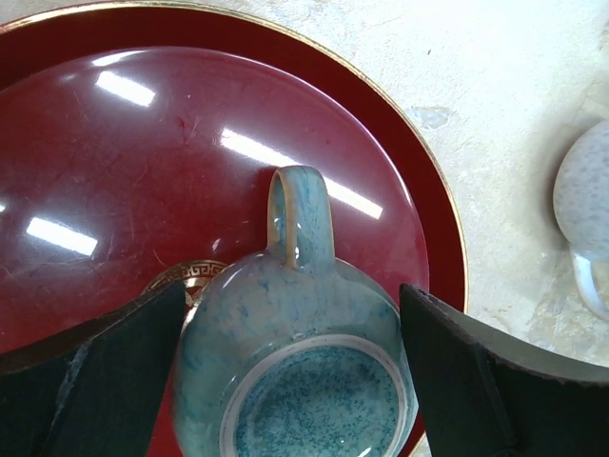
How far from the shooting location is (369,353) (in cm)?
13.0

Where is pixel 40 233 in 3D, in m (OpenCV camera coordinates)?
(-0.128, 0.001, 0.174)

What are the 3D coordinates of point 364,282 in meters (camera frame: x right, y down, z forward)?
(0.021, 0.020, 0.144)

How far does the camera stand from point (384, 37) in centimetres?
20.5

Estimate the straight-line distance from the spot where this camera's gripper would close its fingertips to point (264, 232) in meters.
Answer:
0.062

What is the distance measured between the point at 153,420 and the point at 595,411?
0.389 ft

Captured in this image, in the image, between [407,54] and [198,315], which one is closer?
[198,315]

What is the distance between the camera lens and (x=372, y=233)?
0.220 meters

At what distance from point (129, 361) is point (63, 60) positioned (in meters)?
0.138

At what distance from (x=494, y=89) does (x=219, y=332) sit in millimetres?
217

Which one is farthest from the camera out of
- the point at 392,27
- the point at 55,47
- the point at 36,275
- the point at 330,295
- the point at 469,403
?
the point at 392,27

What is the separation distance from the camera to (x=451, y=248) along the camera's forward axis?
0.705ft

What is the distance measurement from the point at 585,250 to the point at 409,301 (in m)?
0.171

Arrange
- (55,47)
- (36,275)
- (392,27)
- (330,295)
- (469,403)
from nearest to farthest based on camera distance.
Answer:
(469,403) < (330,295) < (55,47) < (36,275) < (392,27)

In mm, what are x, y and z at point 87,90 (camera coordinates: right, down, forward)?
(-103, -65, 169)

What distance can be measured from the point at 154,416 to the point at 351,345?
6.9 centimetres

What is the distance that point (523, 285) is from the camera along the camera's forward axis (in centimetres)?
26.3

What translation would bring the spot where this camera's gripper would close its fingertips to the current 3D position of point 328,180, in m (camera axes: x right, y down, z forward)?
(0.018, -0.053, 0.059)

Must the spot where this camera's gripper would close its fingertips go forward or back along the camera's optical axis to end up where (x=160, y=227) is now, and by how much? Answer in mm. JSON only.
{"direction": "forward", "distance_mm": 40}

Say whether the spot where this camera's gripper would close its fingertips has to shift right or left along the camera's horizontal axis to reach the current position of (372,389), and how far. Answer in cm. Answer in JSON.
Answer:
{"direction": "right", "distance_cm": 3.1}

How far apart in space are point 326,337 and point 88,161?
5.48 inches

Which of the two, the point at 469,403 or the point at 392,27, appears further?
the point at 392,27

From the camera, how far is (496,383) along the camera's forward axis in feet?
0.242

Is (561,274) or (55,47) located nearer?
(55,47)

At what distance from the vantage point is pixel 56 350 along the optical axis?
0.081 meters

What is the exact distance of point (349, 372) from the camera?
129mm

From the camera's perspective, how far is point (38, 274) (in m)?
0.177
